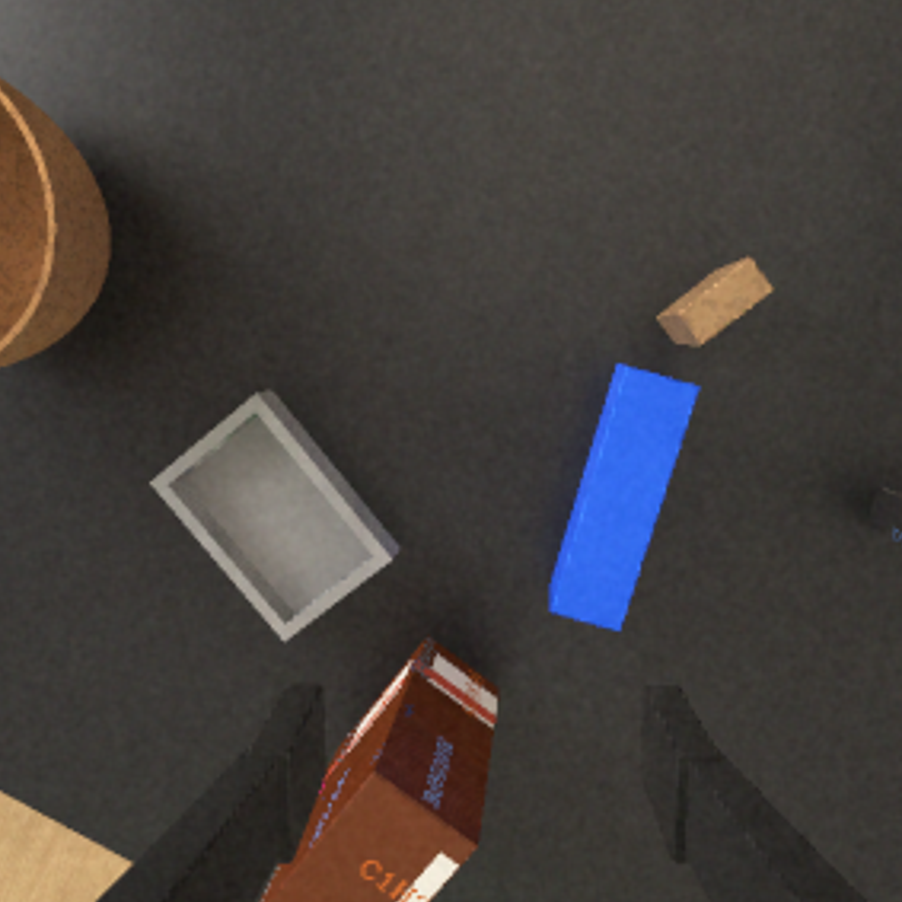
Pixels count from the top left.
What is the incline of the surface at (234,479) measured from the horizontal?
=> 0 degrees
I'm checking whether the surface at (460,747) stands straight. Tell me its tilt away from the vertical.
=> 0 degrees
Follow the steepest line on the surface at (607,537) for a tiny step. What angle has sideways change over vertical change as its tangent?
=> 90 degrees
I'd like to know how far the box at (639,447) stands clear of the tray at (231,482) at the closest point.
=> 0.062 m
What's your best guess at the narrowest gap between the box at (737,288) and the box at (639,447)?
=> 0.012 m
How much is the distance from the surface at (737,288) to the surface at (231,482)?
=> 0.203 m
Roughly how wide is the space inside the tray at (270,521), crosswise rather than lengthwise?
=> 0.046 m
